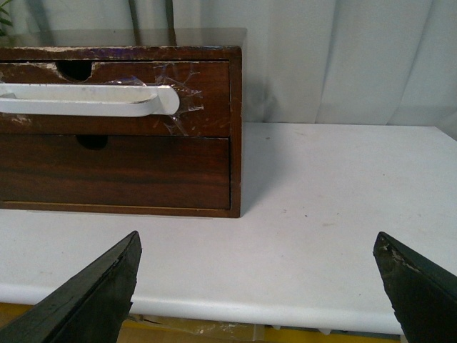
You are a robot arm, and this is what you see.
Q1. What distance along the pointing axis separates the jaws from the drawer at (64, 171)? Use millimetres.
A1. 240 millimetres

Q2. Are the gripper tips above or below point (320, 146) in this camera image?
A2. below

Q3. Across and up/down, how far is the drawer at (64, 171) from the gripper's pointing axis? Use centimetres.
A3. 22.0 centimetres left, 10.9 centimetres down

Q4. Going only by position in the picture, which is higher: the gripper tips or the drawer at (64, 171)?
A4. the drawer at (64, 171)

